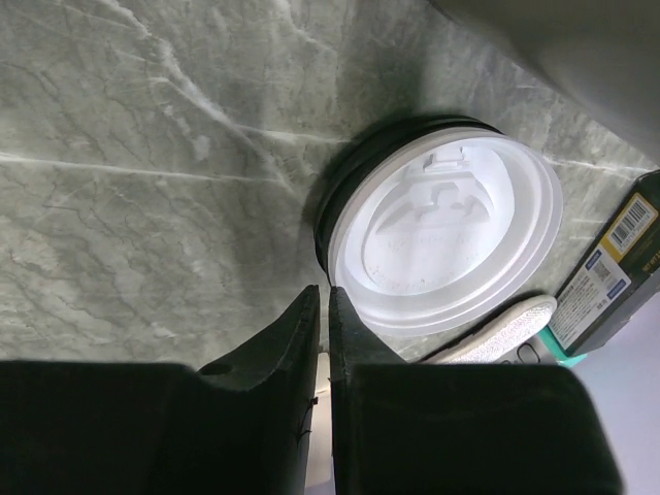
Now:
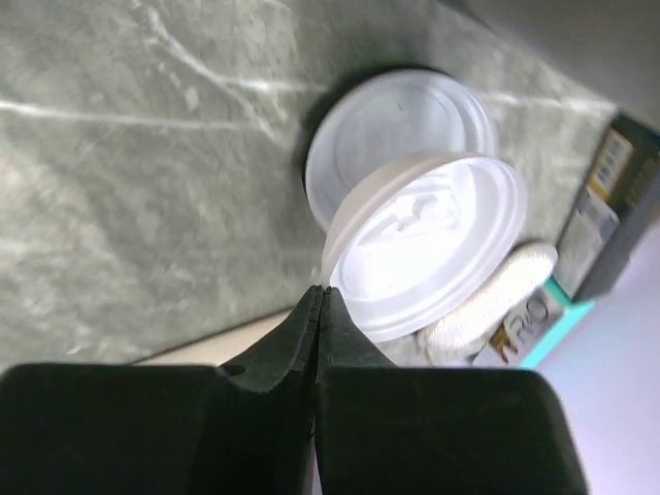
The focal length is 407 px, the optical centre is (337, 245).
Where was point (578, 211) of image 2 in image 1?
[585, 267]
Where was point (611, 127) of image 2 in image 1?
[635, 189]
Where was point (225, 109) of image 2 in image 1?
[240, 161]
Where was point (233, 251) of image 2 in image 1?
[227, 307]
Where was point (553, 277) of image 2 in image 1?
[548, 328]
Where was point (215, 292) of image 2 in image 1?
[199, 347]
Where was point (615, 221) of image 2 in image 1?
[625, 281]
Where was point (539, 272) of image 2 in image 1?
[538, 322]
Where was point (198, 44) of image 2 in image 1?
[218, 87]
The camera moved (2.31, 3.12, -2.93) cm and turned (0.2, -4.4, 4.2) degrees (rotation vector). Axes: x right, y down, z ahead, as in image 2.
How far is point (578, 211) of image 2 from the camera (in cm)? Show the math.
Match in image 1: (585, 267)
Lens distortion: small
Corrected for the turn = (585, 267) rotated by (-0.2, 4.4, -4.2) degrees = (631, 249)
Parallax in x = 631 - 578 = 53 px
Pixels from centre = 631 - 337 = 294 px
Depth = (focal length * move right - pixels from centre * move ahead) / parallax = (407 * 2.31 - 294 * (-2.93)) / 53 = (940.17 - (-861.42)) / 53 = 1801.59 / 53 = 34.0 cm
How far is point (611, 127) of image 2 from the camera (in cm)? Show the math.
Match in image 1: (635, 189)
Lens distortion: small
Corrected for the turn = (635, 189) rotated by (-0.2, 4.4, -4.2) degrees = (680, 163)
Parallax in x = 680 - 611 = 69 px
Pixels from centre = 680 - 337 = 343 px
Depth = (focal length * move right - pixels from centre * move ahead) / parallax = (407 * 2.31 - 343 * (-2.93)) / 69 = (940.17 - (-1004.99)) / 69 = 1945.16 / 69 = 28.2 cm
